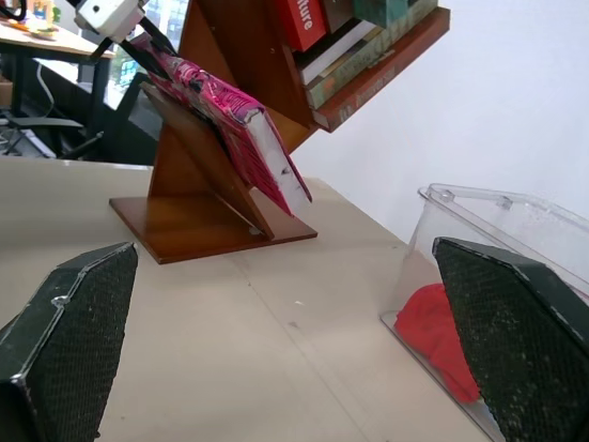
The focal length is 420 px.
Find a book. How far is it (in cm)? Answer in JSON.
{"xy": [229, 111], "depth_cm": 36.1}
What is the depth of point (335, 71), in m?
0.501
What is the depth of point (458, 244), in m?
0.091
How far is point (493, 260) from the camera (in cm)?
7.9
